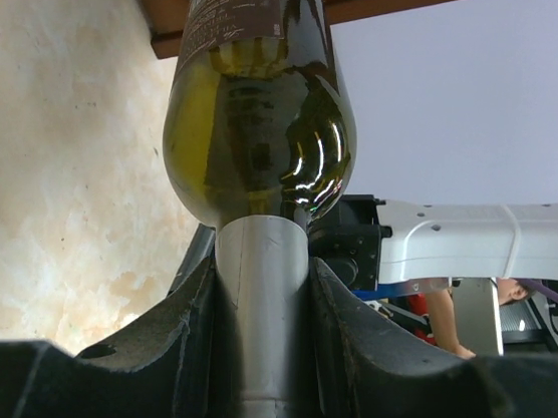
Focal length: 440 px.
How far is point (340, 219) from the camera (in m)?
0.37
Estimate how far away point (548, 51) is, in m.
0.58
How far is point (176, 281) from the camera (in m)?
0.33
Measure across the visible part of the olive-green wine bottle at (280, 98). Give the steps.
Physical span: about 6.4 cm
Endpoints: (170, 98), (346, 98)
Span in the image = 346 - 170 = 176 px
